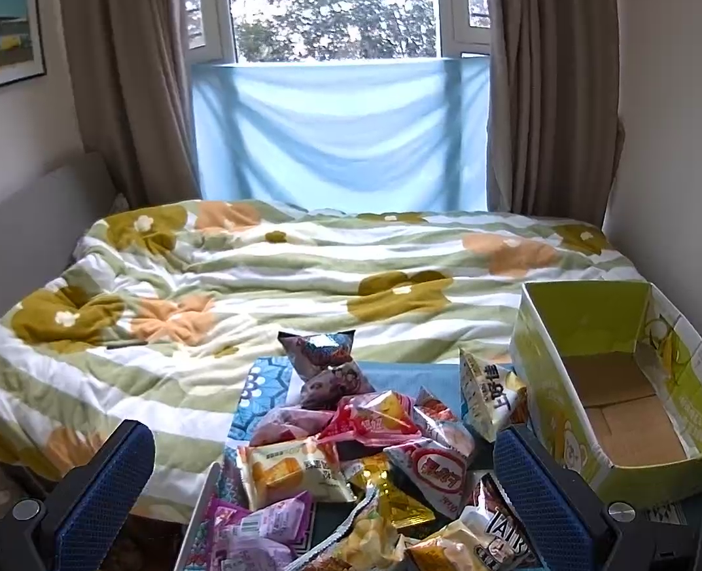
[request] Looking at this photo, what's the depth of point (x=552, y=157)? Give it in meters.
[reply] Approximately 1.432 m.
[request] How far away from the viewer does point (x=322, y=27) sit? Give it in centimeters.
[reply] Approximately 138.2 cm.
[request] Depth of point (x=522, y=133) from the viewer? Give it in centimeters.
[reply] Approximately 136.0 cm.
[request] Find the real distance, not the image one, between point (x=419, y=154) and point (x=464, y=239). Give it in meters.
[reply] Approximately 0.582 m.
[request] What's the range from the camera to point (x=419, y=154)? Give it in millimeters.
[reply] Approximately 1620 mm.
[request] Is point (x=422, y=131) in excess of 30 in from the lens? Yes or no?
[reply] Yes.
